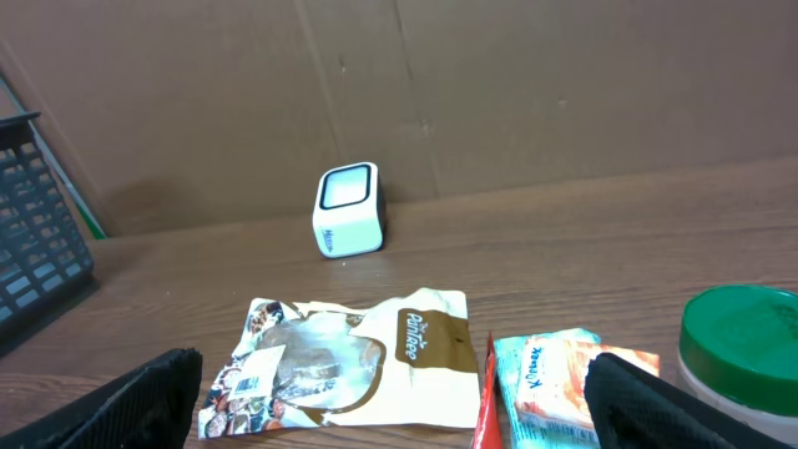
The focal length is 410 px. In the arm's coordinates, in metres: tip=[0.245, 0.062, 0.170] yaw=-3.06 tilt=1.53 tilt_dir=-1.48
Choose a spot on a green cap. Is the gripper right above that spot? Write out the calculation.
Green cap: pixel (738, 342)
Where the gripper would land: below the image
Gap right in the image: about 0.144 m
Gap up in the image: about 0.079 m
Image right, in the arm's axes = (cos(yaw), sin(yaw)) = (cos(-3.06), sin(-3.06)) = (-0.997, -0.082)
Image up, in the arm's axes = (-sin(yaw), cos(yaw)) = (0.082, -0.997)
Move = gap right * image right + gap up * image up = 0.144 * (-0.997, -0.082) + 0.079 * (0.082, -0.997) = (-0.137, -0.091) m
New position = tip + move = (0.245, 0.062) + (-0.137, -0.091) = (0.108, -0.029) m
Distance to move = sqrt((-0.137)^2 + (-0.091)^2) = 0.164 m
Lined up (within 0.02 m)? 0.164 >= 0.02, so no
